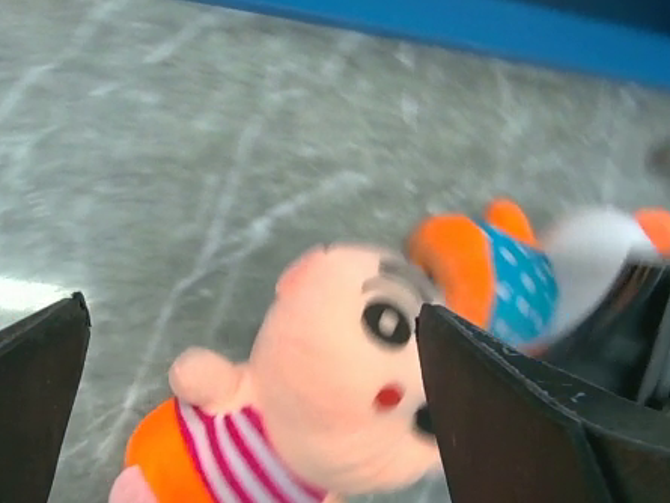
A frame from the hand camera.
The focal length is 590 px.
Does the camera see pixel (470,160) at a greater distance than pixel (163,277)? Reply YES or NO.
YES.

What depth does the camera see pixel (57,30) at?
It's 350 millimetres away.

Pixel (386,460) and pixel (631,65): which of them is farther from the lens?
Pixel (631,65) is further.

Looking at this photo, what's the depth of pixel (596,292)?
Roughly 385 millimetres from the viewpoint.

Estimate, in the real 3D scene, the distance from pixel (470,160) to pixel (484,324).
I'd say 164 millimetres.

